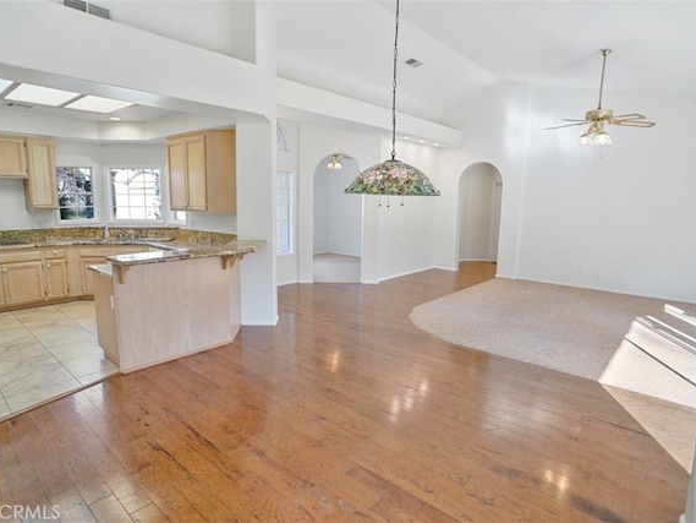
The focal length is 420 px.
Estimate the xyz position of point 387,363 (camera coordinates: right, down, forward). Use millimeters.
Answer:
(376, 985, 4100)

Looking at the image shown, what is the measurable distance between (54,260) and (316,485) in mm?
5345

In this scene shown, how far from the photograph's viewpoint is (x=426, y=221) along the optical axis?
9.25 meters

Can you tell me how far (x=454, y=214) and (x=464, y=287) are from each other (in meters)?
2.13

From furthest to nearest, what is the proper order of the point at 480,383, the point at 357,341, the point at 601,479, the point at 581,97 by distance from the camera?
the point at 581,97
the point at 357,341
the point at 480,383
the point at 601,479

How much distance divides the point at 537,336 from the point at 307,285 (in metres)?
3.84

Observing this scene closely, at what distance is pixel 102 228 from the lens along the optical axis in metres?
6.58

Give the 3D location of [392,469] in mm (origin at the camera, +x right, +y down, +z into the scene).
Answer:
(258, 1226, 2494)

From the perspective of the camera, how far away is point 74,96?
433 cm

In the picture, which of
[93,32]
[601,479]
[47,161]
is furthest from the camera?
[47,161]

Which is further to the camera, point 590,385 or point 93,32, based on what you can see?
point 590,385

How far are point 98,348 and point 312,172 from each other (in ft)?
14.8

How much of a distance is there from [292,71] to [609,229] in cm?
590

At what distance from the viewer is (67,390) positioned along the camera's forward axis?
130 inches

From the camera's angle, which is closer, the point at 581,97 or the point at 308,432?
the point at 308,432

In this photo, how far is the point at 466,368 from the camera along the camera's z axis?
4.04 metres

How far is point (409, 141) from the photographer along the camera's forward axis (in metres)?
8.22

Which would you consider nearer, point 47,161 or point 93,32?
point 93,32

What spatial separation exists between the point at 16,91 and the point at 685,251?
9244 mm

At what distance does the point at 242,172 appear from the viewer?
4.87 metres

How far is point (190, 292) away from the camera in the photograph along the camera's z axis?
4.10 meters

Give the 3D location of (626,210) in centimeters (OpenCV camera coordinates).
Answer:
(468, -86, 723)

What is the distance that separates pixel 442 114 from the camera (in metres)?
9.08
